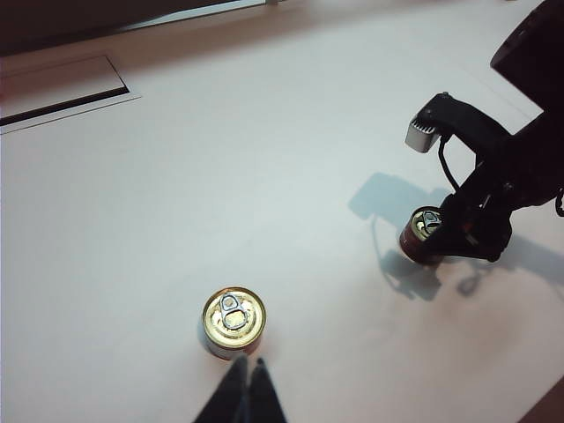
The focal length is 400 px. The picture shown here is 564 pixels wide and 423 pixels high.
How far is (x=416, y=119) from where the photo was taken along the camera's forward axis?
0.366m

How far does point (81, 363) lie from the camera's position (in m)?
0.342

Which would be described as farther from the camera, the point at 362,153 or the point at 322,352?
the point at 362,153

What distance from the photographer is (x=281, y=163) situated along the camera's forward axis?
0.508 m

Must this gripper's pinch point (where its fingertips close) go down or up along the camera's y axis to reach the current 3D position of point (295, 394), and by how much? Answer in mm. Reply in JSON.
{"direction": "down", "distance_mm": 120}

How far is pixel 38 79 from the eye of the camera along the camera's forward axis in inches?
21.25

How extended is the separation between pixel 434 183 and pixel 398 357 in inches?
9.49

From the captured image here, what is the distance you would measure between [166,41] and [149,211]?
329 millimetres

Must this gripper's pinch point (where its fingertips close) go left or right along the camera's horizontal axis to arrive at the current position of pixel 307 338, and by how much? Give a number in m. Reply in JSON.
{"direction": "right", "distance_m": 0.026}

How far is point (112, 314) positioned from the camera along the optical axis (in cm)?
36.9

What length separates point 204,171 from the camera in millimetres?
484

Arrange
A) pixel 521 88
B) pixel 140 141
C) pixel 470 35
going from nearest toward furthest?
pixel 521 88 → pixel 140 141 → pixel 470 35

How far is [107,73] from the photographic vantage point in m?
0.566

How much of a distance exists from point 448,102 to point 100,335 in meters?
0.373

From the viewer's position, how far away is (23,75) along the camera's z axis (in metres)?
0.542

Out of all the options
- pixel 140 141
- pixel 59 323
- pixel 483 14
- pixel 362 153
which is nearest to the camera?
pixel 59 323

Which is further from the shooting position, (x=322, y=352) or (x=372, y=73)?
(x=372, y=73)

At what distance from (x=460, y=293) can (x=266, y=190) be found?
0.799 feet

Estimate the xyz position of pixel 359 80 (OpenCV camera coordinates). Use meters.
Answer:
(0.110, -0.209, 0.636)

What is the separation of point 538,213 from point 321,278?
30.7cm

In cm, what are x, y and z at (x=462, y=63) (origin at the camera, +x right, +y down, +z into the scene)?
(30.2, -26.2, 70.4)

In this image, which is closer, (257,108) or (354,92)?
(257,108)

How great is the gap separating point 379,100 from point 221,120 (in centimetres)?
24.5

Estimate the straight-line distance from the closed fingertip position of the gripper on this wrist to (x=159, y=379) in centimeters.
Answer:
28.7

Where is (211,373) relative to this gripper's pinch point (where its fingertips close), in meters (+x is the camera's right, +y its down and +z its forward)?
(-0.059, 0.102, 0.255)

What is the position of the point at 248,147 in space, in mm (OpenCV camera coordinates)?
(-54, -84, 517)

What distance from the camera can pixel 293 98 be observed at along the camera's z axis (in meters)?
0.589
